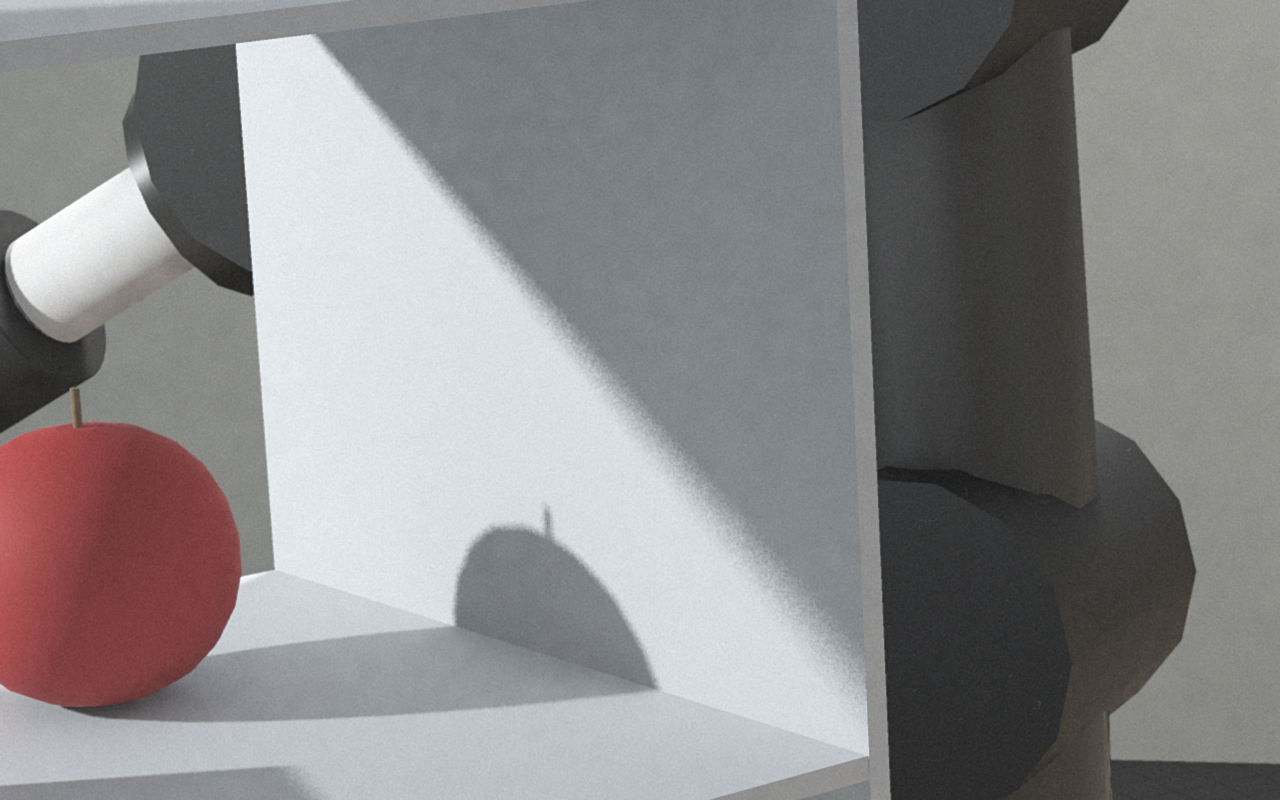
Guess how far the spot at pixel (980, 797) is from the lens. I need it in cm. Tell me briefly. About 112.9 centimeters.
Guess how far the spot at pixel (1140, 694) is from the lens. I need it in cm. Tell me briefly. About 421.5 centimeters.
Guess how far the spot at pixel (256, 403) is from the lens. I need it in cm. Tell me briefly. About 441.2 centimeters.
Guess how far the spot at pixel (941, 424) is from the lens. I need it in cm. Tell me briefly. About 113.0 centimeters.
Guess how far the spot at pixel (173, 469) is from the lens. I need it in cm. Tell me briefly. About 96.9 centimeters.
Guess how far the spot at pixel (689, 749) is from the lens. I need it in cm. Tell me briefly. About 91.9 centimeters.
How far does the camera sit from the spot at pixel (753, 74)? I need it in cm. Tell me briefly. It's about 90.0 centimeters away.
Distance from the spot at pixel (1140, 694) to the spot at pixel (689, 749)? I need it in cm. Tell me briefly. About 334.9 centimeters, straight-line.
